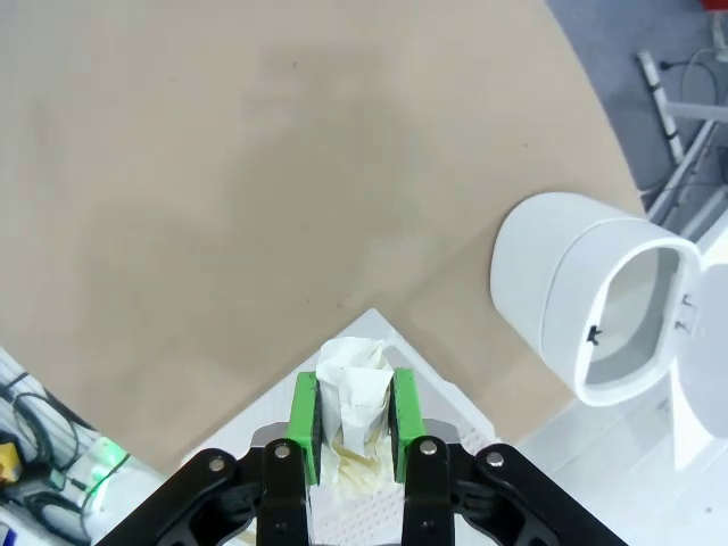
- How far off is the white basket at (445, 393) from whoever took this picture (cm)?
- 31.1 cm.
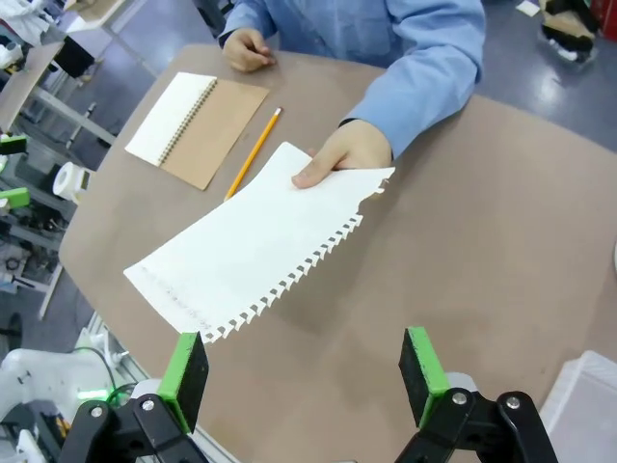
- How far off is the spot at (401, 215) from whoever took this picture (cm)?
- 41.9 cm.
